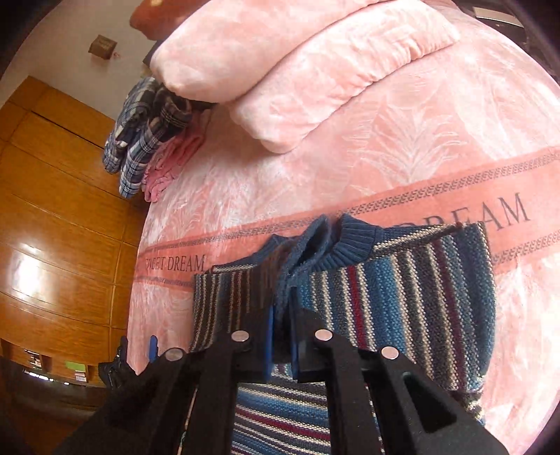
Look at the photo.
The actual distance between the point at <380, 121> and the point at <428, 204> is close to 18 centimetres.
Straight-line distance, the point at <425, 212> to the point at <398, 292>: 11 centimetres.
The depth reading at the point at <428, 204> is 23 centimetres.
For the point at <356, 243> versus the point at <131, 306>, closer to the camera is the point at <356, 243>.
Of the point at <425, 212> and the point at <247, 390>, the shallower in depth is the point at <425, 212>.
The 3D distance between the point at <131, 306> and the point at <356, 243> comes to 96 centimetres.
